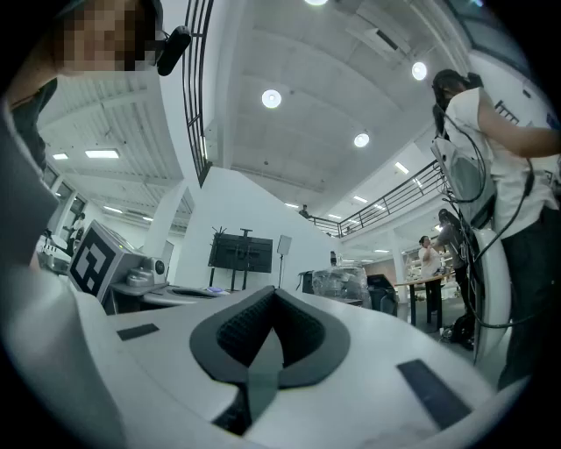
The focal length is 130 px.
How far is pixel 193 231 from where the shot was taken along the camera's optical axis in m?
2.531

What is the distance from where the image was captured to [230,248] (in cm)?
236.6

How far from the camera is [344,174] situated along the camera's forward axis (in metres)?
5.458

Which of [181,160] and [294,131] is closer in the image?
[181,160]

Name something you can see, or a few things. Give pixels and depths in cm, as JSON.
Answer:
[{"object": "black screen", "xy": [240, 253], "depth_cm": 236.1}]

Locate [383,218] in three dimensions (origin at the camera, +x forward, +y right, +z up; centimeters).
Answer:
(364.5, 344.6, 12.3)

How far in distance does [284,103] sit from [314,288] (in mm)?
4924

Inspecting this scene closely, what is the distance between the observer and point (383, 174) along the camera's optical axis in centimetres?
486.4

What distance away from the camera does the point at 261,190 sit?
11.397 feet

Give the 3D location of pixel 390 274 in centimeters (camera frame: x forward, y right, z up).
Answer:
(476.4, 518.4, -241.1)

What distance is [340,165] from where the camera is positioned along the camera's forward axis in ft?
17.023

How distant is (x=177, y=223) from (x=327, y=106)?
6345mm

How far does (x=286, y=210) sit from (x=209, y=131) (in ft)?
13.703

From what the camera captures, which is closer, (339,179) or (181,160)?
(181,160)

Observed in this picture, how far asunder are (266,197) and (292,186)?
3.612 meters

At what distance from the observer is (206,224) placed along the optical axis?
267.3cm

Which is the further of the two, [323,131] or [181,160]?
[323,131]

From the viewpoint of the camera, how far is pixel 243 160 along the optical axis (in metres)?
5.416
